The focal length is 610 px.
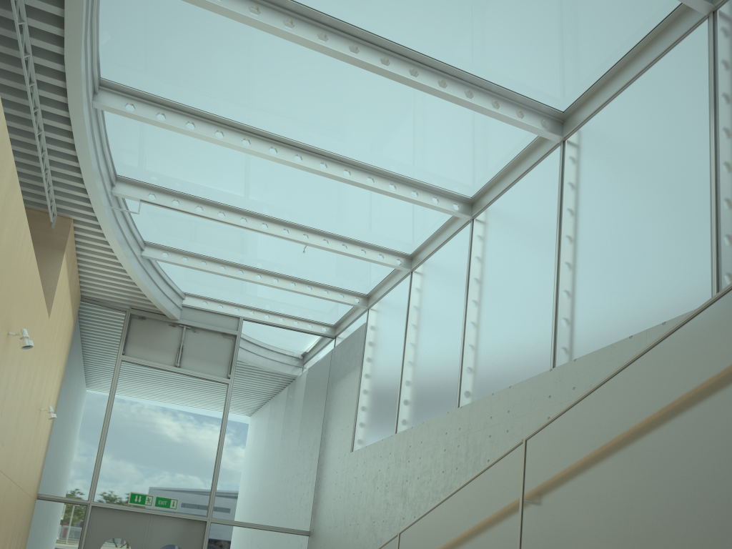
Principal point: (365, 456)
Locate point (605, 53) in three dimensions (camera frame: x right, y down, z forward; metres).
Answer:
(2.15, -3.62, 5.46)

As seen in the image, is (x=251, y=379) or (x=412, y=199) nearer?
(x=412, y=199)

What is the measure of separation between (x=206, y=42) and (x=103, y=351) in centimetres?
631

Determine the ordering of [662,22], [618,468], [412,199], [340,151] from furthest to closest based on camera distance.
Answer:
1. [412,199]
2. [340,151]
3. [662,22]
4. [618,468]

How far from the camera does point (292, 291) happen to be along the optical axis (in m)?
10.4

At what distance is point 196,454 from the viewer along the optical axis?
36.2 feet

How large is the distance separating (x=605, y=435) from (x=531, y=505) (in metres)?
0.59

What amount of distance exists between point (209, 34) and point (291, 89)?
92cm

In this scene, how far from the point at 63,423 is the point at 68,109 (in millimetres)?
5733

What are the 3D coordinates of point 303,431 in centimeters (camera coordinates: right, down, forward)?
(-123, -49, 1193)

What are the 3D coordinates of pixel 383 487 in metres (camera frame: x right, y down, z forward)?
(0.26, 0.45, 8.85)

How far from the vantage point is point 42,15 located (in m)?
4.87

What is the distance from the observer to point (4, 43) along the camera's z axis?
203 inches

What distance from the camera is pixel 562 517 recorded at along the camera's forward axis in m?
2.98

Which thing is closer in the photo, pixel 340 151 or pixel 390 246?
pixel 340 151

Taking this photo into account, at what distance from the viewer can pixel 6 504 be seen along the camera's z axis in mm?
7101

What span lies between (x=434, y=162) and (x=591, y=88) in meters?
1.86

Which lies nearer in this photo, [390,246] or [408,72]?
[408,72]

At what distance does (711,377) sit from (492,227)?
5572 millimetres

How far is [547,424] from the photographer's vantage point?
10.5 ft

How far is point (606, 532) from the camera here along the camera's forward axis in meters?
2.70

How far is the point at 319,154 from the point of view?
705cm

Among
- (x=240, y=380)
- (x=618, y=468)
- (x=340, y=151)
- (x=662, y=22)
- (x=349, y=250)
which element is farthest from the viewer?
(x=240, y=380)
